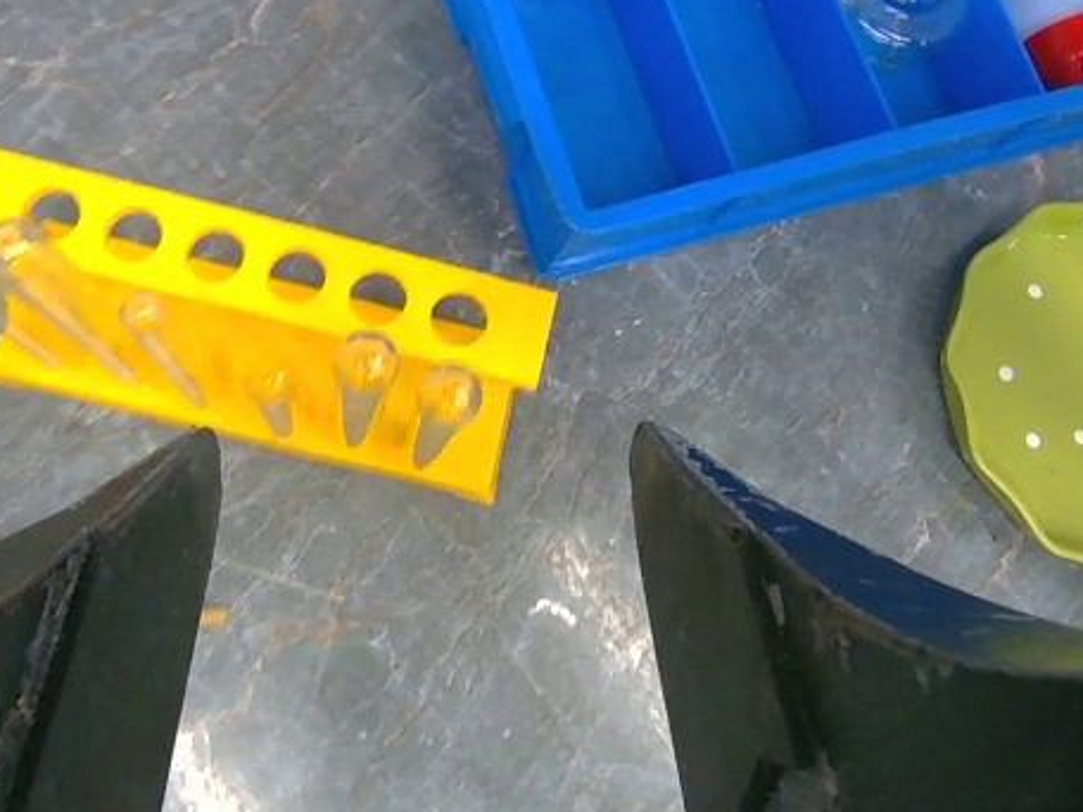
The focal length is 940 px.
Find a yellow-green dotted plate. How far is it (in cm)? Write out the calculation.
Location: (1065, 347)
Opposite edges: (1062, 205), (1062, 554)
Apparent size = 554 − 205 = 349 px
True size ≈ 17.6 cm
Distance from the camera = focal length × true size / apparent size = 940 × 17.6 / 349 = 47.4 cm
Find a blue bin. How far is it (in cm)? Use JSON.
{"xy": [685, 91], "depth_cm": 43.8}
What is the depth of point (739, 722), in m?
0.097
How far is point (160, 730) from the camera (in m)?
0.116
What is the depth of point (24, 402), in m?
0.420
